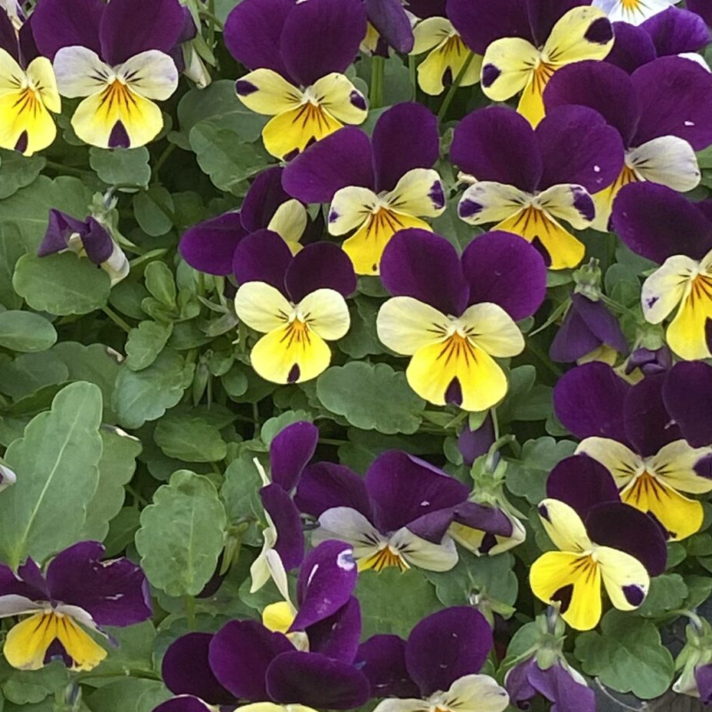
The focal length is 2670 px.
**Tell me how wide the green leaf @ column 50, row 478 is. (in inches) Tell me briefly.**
Something like 0.9 in.

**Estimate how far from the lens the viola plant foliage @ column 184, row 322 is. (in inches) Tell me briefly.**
29.5 in or so.

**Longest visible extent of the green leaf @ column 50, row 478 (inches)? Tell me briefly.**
Somewhere around 2.0 in.

